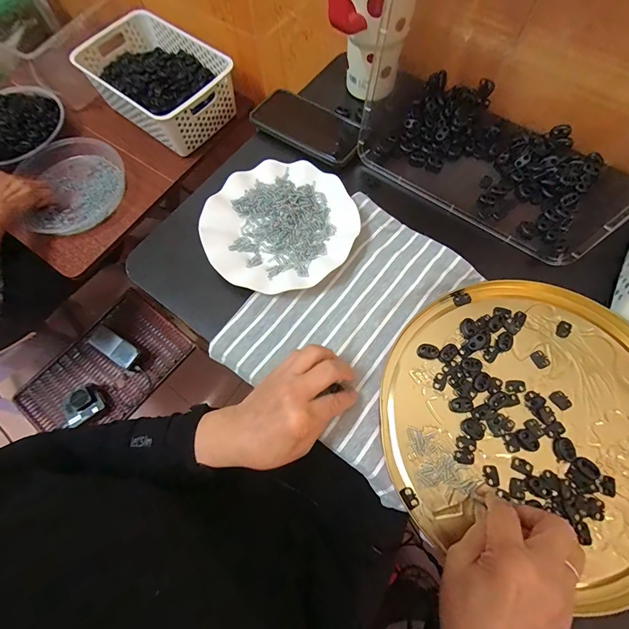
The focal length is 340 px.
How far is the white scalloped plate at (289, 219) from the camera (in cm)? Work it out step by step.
Edges: (197, 227), (360, 227)
Actual size ≈ 20.1 cm
Apparent size = 360 − 197 = 163 px
Depth = focal length × actual size / apparent size = 340 × 20.1 / 163 = 41.9 cm
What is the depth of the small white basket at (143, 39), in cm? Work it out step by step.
Edges: (98, 32), (227, 122)
Actual size ≈ 34.5 cm
Apparent size = √((227 − 98)² + (122 − 32)²) = 157 px
Depth = focal length × actual size / apparent size = 340 × 34.5 / 157 = 74.7 cm
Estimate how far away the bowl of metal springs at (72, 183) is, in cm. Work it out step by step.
Edges: (14, 170), (124, 170)
Actual size ≈ 23.2 cm
Apparent size = 124 − 14 = 110 px
Depth = focal length × actual size / apparent size = 340 × 23.2 / 110 = 71.7 cm
